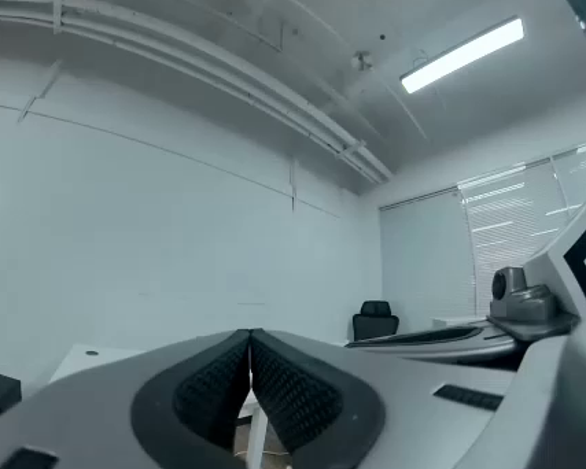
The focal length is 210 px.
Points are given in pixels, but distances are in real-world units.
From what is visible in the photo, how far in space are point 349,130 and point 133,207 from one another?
2953mm

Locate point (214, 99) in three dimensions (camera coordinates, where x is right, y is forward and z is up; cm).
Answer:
(-72.4, 171.9, 135.1)

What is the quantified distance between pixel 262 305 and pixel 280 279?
294 millimetres

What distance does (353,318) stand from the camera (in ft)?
7.915

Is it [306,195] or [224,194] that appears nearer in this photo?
[224,194]

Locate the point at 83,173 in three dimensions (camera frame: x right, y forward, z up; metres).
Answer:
(-1.348, 0.894, 0.405)

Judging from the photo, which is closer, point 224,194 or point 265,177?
point 224,194

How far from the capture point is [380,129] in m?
2.946

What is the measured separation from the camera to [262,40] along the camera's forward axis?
4.885 ft

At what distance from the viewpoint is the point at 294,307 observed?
1.925 meters

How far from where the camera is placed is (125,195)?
109.0 centimetres

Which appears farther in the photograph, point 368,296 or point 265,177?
point 368,296

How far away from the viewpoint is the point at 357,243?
285.9 cm

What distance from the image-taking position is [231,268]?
1.559 meters

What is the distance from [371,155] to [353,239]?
3.567 ft

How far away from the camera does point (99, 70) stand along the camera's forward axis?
964mm

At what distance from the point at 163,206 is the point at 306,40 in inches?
89.68

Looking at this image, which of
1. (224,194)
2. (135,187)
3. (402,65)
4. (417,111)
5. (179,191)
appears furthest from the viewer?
(417,111)

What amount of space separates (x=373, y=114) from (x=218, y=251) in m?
2.852

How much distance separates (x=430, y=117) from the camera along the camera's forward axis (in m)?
2.483

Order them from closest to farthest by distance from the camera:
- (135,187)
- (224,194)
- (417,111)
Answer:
(135,187), (224,194), (417,111)

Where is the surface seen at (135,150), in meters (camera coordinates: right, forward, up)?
(-1.123, 1.161, 0.626)

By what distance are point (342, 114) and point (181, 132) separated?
2.173 meters
